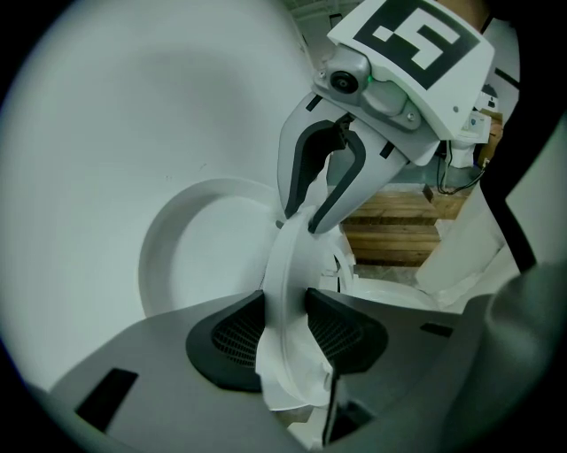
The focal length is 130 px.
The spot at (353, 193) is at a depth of 9.1cm.
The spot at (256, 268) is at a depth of 24.1cm.
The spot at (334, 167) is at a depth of 154.9cm.
